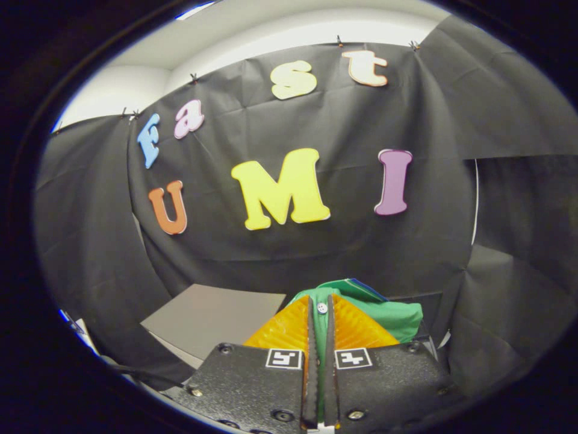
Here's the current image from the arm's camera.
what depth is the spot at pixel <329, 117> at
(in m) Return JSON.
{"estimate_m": 0.393}
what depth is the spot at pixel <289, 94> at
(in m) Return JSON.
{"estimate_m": 0.401}
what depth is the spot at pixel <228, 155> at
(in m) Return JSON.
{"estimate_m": 0.473}
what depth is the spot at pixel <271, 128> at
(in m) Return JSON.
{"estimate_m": 0.434}
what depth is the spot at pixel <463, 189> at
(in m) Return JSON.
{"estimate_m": 0.329}
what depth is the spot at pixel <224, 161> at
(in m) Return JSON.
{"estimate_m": 0.479}
